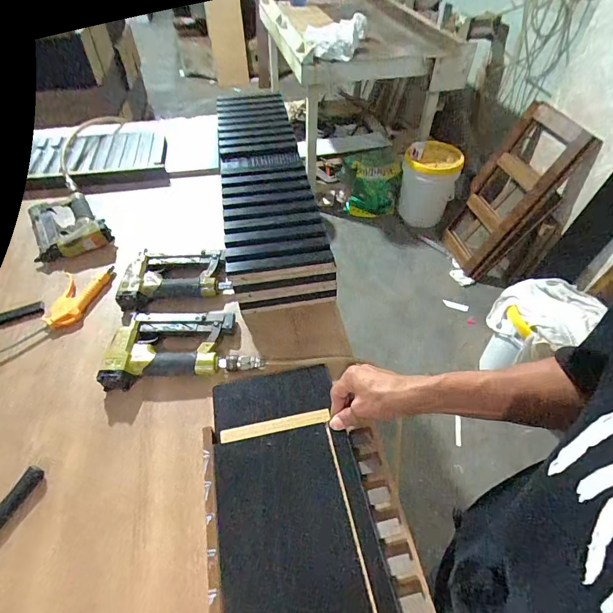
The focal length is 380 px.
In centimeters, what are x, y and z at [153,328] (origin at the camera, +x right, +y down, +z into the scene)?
(-25.7, 3.8, 64.3)

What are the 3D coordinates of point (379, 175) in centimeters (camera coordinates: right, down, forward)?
(42.2, -75.8, 222.2)

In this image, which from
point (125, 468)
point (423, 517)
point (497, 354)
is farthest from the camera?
point (497, 354)

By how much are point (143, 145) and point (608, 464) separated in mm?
1230

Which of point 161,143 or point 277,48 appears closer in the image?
point 161,143

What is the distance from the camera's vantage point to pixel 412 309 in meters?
2.048

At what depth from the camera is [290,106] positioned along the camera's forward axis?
2.633 m

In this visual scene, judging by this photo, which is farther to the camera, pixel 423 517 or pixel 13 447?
pixel 423 517

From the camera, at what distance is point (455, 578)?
373 mm

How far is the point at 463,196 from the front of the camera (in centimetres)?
251.0

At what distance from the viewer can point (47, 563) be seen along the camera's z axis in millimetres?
456

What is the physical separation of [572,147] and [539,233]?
1.341ft

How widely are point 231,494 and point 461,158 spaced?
7.935 ft

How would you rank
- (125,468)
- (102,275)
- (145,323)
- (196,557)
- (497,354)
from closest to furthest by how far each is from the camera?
(196,557)
(125,468)
(145,323)
(102,275)
(497,354)

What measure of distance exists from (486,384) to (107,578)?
1.595ft

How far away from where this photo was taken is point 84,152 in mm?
1121

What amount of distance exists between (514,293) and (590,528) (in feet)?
4.499

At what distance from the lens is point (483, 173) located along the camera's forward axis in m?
2.267

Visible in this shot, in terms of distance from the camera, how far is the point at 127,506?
492mm

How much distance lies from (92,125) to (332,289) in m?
0.897

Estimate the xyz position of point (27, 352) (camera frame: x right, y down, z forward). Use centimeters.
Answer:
(-47.4, 7.8, 65.1)

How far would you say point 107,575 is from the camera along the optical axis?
0.445 m

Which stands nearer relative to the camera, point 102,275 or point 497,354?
point 102,275
